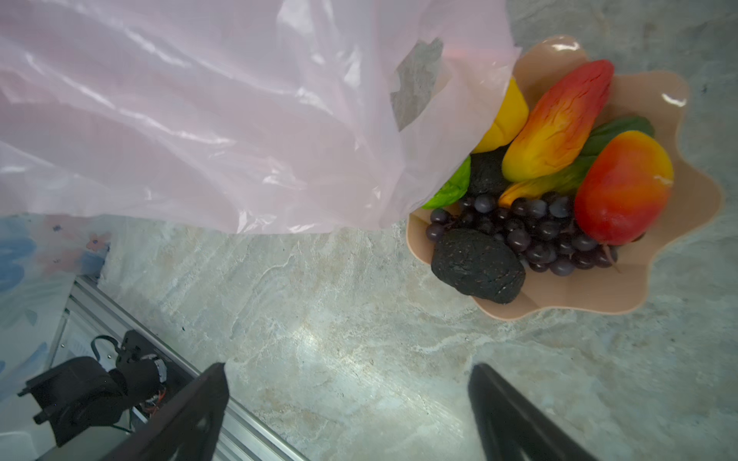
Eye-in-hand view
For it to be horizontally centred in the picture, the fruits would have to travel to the left.
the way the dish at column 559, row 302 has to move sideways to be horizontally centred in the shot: left.
